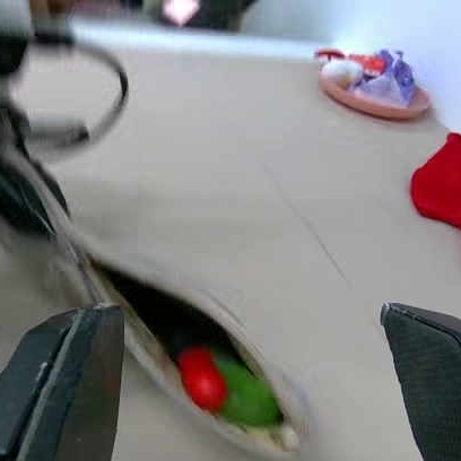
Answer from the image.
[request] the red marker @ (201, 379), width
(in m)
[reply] 0.020
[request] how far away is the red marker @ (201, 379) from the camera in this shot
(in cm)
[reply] 23.8
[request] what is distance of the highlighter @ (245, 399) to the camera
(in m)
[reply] 0.236
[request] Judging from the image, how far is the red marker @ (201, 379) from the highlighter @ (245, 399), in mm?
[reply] 26
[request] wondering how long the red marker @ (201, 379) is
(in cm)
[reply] 3.9
